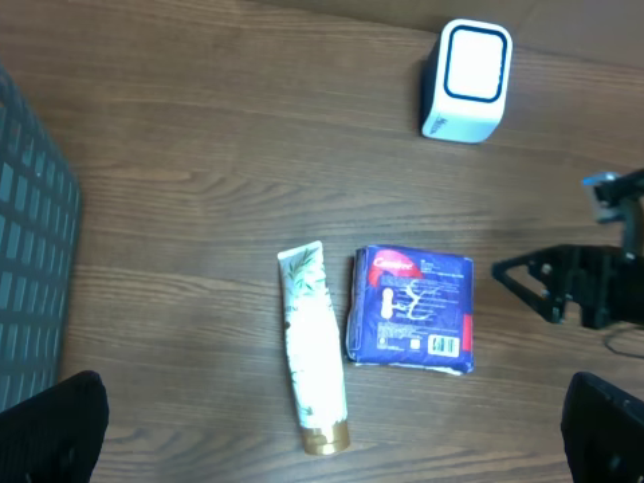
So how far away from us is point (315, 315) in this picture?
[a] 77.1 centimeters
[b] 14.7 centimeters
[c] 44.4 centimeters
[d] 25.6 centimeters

c

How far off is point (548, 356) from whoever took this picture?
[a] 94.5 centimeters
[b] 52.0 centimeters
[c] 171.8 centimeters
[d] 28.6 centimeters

b

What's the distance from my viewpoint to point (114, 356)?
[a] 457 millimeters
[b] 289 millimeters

a

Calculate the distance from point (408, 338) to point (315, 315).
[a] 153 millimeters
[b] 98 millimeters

b

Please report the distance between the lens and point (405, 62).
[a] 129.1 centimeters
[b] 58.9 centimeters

b

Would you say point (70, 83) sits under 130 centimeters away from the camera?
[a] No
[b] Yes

b

